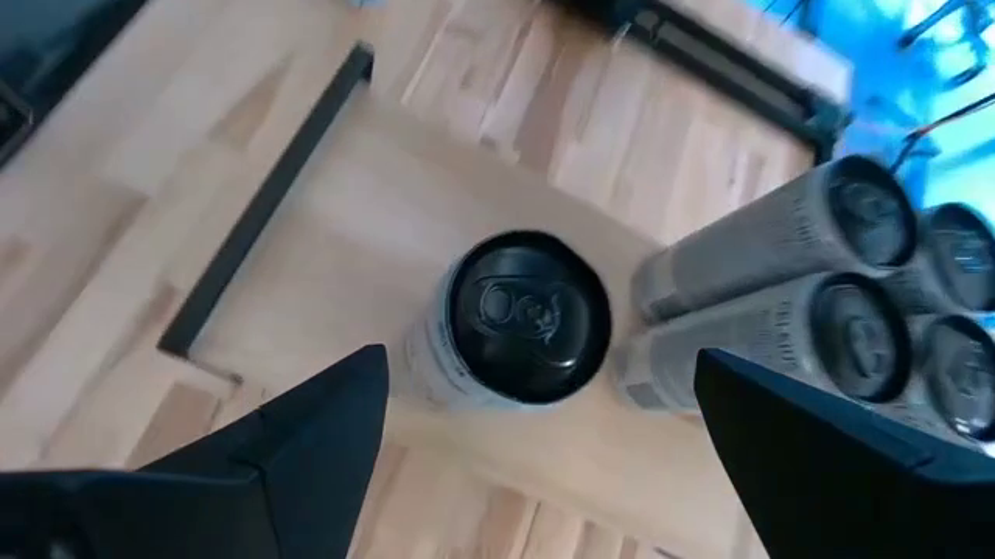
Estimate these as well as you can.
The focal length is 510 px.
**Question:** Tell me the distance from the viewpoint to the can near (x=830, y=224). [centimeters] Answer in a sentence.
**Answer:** In this image, the depth of the can near (x=830, y=224) is roughly 21.0cm.

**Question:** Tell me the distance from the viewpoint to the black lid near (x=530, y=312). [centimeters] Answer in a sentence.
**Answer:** In this image, the depth of the black lid near (x=530, y=312) is roughly 15.4cm.

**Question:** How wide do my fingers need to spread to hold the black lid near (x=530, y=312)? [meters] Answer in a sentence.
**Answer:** For the black lid near (x=530, y=312), the width is 0.052m.

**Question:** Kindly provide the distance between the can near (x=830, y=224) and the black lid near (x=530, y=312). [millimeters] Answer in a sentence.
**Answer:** Between the can near (x=830, y=224) and the black lid near (x=530, y=312), the distance is 145mm.

